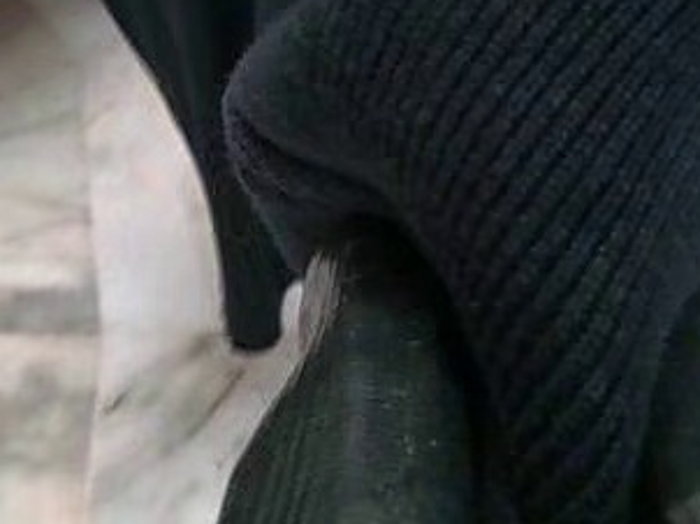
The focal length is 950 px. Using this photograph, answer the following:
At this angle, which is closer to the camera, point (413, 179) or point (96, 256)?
point (413, 179)

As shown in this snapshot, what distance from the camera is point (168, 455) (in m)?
0.912

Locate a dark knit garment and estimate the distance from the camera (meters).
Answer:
[622, 126], 0.057 meters

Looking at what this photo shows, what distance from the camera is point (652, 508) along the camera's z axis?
5.4cm

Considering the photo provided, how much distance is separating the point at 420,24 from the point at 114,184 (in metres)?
1.094

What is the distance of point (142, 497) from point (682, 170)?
0.888 metres

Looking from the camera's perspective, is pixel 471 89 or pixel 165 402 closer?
pixel 471 89

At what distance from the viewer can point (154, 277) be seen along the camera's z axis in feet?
3.386

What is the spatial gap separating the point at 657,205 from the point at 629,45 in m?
0.010

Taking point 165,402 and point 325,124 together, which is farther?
point 165,402

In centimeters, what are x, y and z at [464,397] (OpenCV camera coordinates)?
(0.8, 0.9, 6.1)

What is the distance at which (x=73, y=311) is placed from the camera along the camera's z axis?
3.359ft

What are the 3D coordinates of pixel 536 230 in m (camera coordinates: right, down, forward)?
(0.012, -0.002, 0.057)

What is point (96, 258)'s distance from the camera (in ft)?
3.474

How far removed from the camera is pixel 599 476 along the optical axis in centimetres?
5.6

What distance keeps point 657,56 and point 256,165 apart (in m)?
0.044

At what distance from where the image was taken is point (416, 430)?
57 mm

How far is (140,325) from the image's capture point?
3.275 ft
